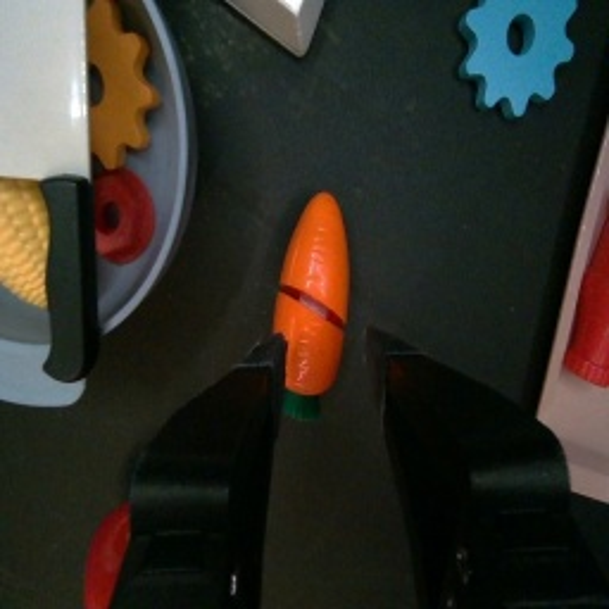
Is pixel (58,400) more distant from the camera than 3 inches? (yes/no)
yes
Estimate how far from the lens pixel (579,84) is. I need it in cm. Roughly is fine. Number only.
18
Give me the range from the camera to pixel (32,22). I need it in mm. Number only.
114
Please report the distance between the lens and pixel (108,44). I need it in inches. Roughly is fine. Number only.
6
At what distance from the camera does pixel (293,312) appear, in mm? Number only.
164
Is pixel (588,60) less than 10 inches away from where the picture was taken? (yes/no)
yes
